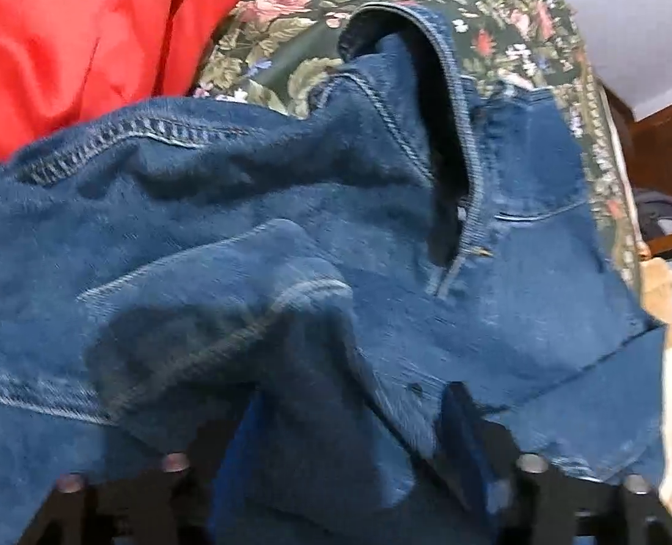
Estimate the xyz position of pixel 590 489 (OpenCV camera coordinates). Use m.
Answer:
(0.057, 0.048, 0.059)

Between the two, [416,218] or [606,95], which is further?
[606,95]

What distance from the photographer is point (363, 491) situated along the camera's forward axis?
108 millimetres

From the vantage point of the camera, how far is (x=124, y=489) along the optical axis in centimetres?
6.3

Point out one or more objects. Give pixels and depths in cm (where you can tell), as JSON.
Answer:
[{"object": "blue denim jacket", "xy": [230, 220], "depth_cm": 14.6}, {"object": "red garment", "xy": [47, 43]}]

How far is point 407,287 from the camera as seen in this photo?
161 mm

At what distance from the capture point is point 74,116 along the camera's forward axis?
0.131 metres

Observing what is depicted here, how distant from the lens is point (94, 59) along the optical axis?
0.432 feet

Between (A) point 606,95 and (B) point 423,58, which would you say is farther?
(A) point 606,95

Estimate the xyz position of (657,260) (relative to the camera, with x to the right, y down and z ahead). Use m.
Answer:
(0.356, -0.021, 0.304)

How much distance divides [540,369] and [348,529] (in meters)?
0.142

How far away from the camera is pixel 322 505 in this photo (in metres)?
0.106

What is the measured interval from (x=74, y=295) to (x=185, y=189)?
0.061 metres

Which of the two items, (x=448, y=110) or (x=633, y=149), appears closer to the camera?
(x=448, y=110)

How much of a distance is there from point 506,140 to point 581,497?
17.4 centimetres

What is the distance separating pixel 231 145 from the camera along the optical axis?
0.415 feet

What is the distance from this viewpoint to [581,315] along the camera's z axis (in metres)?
0.214

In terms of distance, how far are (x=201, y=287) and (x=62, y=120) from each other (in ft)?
0.372
